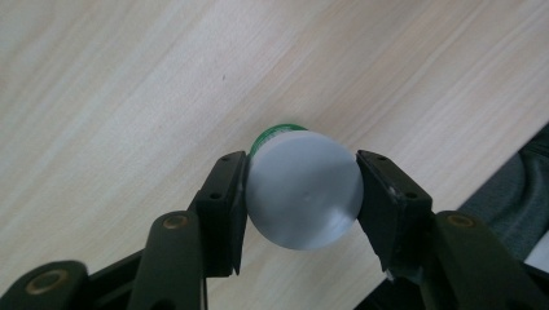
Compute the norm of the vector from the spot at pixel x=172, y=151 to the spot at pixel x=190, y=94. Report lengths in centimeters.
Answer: about 3.4 centimeters
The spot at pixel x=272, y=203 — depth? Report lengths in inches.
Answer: about 3.6 inches
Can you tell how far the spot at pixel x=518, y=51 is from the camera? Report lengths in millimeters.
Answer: about 169 millimeters
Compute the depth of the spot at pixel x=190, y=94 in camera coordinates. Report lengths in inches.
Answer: about 6.1 inches
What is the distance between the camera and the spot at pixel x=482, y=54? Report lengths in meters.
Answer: about 0.167 meters
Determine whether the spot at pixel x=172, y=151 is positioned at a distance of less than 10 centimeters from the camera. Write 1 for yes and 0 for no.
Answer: 0
